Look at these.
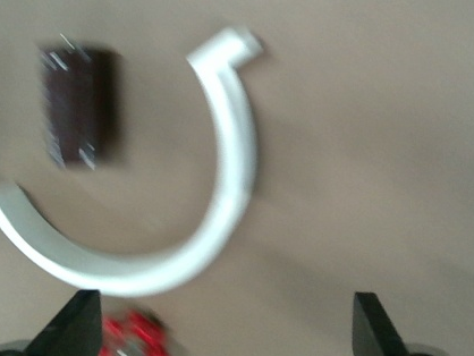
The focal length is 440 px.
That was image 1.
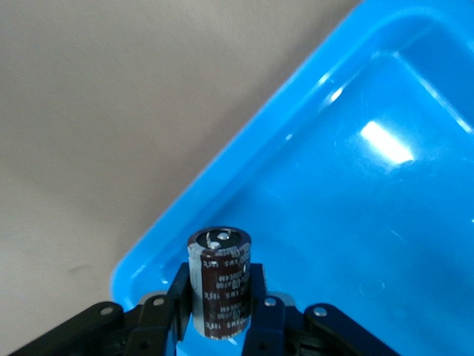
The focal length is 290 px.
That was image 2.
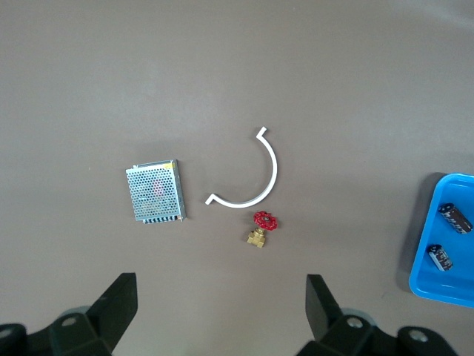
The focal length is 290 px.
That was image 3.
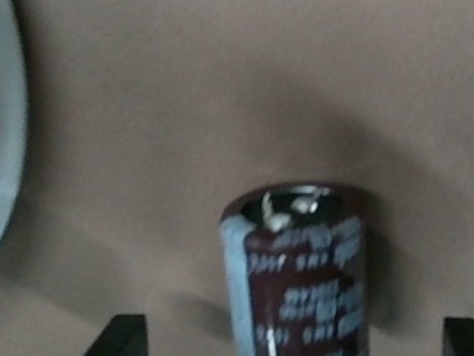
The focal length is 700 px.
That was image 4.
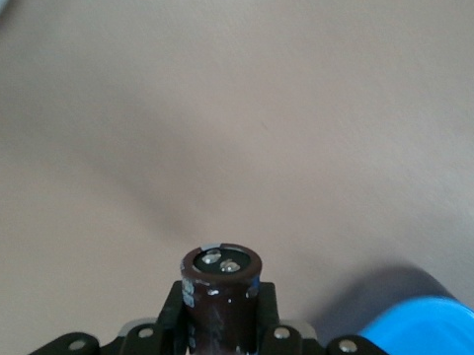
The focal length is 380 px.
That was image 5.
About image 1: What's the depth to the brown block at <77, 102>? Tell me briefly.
Depth: 22.1 cm.
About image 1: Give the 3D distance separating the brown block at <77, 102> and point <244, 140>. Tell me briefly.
Somewhere around 8.6 cm.
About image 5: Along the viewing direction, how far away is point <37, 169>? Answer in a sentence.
The camera is 26.8 cm from point <37, 169>.
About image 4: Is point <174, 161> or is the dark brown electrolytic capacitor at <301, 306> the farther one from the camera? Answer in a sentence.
Point <174, 161> is the farther one.
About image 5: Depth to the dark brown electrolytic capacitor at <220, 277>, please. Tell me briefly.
Depth: 13.2 cm.
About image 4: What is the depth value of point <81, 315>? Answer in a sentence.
I'd estimate 18.1 cm.
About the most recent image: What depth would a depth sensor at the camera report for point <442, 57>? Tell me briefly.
Depth: 21.8 cm.
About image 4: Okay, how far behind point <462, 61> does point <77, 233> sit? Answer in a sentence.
Depth difference is 3.2 cm.
